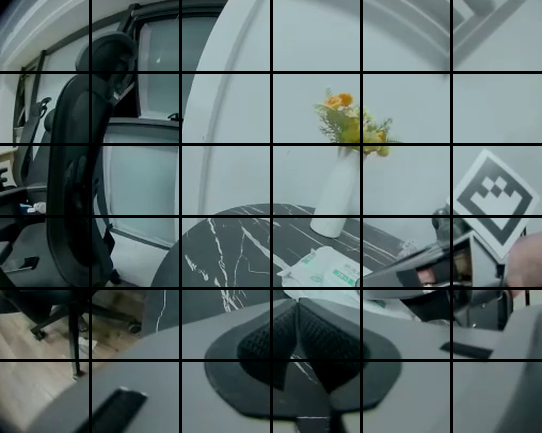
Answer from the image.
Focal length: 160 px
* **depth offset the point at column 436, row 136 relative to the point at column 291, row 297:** 0.296 metres
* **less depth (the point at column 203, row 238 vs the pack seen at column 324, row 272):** The pack seen at column 324, row 272
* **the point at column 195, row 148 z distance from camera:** 0.571 metres
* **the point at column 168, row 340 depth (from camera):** 0.055 metres
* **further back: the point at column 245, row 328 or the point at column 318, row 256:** The point at column 318, row 256
